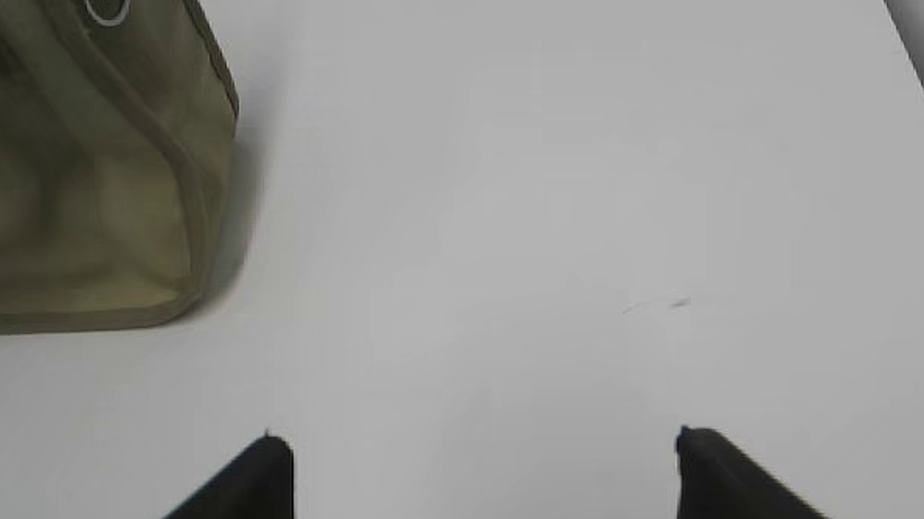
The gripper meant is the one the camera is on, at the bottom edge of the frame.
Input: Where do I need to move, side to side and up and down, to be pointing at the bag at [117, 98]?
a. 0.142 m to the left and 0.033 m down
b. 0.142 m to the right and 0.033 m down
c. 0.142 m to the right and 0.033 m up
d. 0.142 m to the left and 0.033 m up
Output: d
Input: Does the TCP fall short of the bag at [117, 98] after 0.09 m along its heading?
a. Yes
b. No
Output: a
